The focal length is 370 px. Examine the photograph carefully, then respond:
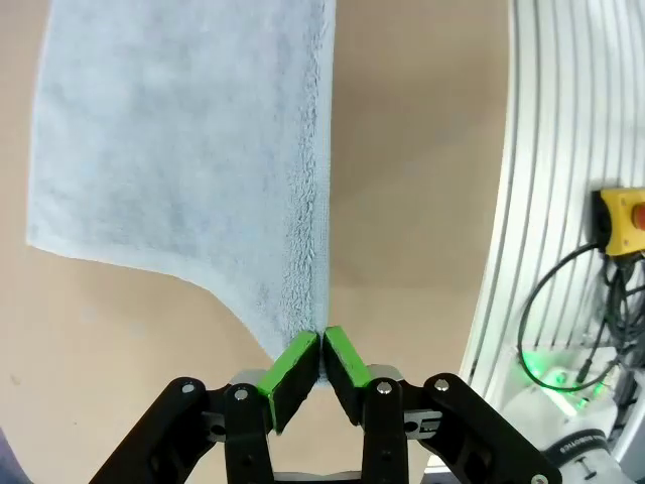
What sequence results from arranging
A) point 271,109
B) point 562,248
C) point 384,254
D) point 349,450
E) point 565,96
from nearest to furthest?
point 271,109, point 384,254, point 349,450, point 565,96, point 562,248

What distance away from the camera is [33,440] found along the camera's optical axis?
1.165 ft

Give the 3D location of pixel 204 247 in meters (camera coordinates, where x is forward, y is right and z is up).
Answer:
(0.268, -0.088, 0.002)

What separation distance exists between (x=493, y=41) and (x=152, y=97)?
0.844ft

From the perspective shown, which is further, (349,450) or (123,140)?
(349,450)

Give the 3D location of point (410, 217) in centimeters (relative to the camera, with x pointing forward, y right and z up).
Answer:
(25.6, 6.5, 2.4)

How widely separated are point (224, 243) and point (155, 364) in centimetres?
13.8

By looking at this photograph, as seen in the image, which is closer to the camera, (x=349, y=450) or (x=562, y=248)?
(x=349, y=450)

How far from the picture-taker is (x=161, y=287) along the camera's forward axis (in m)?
0.279

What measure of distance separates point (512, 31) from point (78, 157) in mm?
467

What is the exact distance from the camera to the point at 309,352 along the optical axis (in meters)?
0.145

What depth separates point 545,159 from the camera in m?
0.368

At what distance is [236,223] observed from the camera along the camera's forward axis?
0.261 m

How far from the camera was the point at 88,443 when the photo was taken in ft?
1.115

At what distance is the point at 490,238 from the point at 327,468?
0.870ft

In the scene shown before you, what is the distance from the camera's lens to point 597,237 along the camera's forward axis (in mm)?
379

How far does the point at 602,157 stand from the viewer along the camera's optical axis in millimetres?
362

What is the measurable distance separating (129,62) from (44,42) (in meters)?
0.113

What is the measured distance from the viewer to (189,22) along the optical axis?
22.3 cm

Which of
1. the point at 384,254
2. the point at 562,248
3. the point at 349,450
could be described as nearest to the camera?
the point at 384,254

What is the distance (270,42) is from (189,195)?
0.409 feet

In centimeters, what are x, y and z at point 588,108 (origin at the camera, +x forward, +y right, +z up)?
(34.8, 33.7, 17.9)
